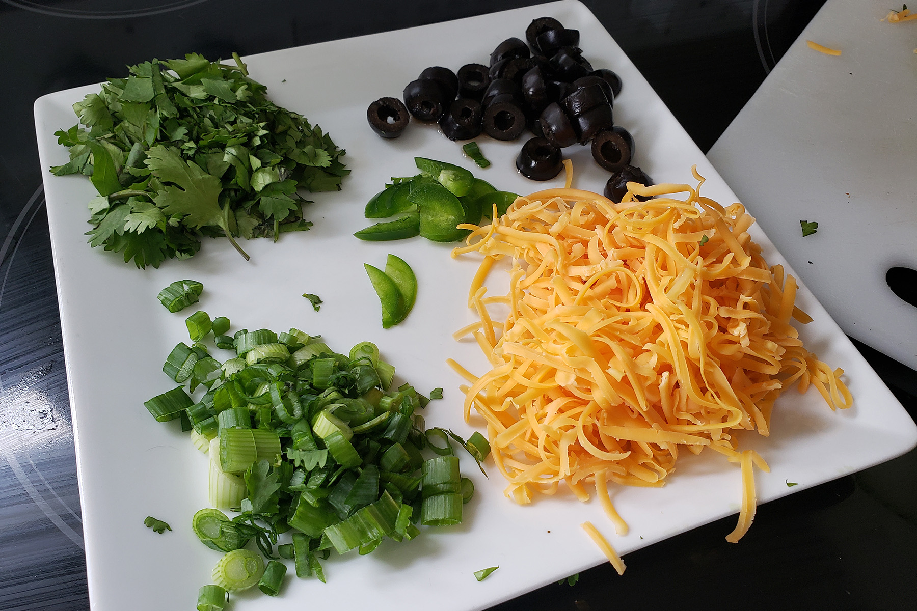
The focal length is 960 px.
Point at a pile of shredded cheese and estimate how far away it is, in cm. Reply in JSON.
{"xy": [631, 342], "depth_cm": 31.4}
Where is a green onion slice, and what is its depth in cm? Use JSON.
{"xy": [216, 530], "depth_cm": 30.6}
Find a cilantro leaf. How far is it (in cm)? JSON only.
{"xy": [185, 188], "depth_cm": 36.1}
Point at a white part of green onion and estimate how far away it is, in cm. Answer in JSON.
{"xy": [224, 483], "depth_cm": 30.7}
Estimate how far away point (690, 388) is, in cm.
30.6
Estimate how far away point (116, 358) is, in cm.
33.7
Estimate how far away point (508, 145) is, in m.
0.416
